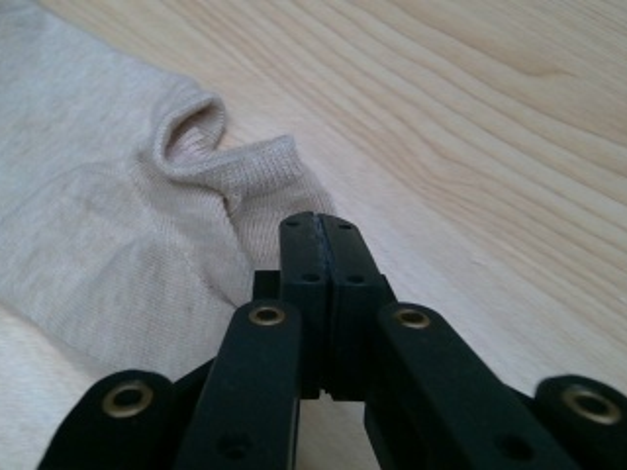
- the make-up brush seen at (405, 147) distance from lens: No make-up brush in this image.
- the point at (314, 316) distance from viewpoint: 75 millimetres.
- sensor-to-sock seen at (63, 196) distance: 98 millimetres.
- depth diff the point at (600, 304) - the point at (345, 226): 26 millimetres.
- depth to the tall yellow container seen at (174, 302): Not in view.
